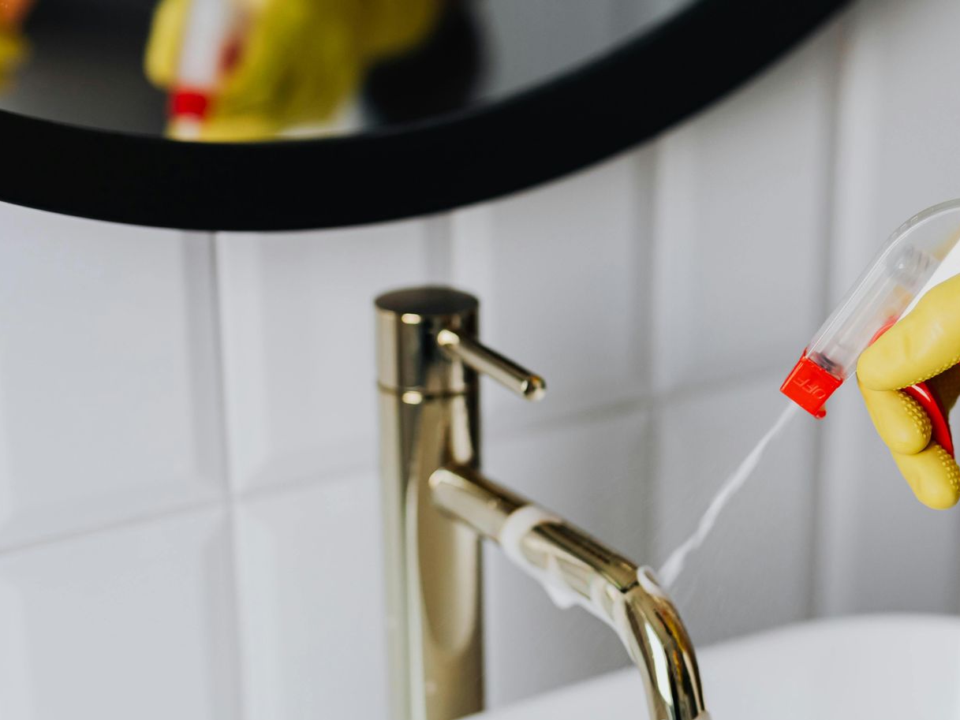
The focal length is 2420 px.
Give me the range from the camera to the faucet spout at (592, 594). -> ~1038 mm.
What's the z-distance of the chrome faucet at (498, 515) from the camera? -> ~1078 mm.
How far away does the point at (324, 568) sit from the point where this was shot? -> ~1185 mm.
